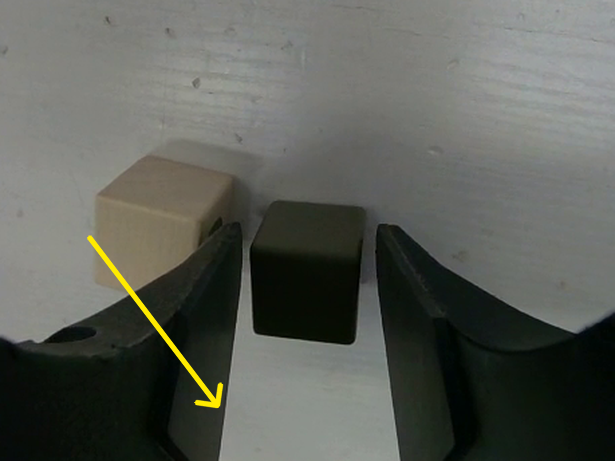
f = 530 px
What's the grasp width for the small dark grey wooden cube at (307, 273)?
2.8 centimeters
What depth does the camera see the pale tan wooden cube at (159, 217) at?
13.5 centimeters
